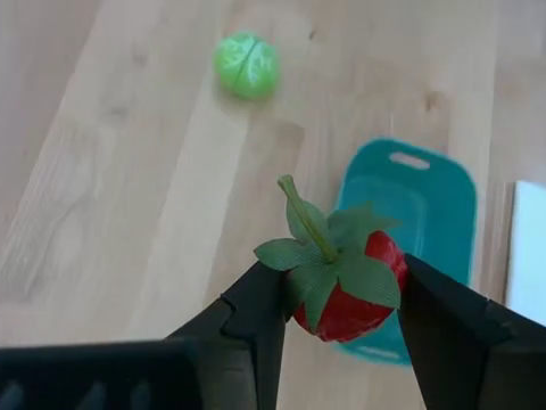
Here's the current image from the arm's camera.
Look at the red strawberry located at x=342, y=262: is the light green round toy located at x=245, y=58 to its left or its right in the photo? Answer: left
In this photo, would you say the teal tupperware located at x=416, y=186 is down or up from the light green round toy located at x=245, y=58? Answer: down
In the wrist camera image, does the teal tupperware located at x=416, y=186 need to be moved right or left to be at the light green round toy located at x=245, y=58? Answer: left
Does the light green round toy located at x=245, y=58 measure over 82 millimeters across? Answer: no
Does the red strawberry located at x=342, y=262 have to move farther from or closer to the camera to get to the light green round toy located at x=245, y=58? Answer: farther
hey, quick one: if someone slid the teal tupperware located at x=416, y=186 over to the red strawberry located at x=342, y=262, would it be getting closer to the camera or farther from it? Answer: closer
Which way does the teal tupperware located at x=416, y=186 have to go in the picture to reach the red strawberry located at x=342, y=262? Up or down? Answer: down
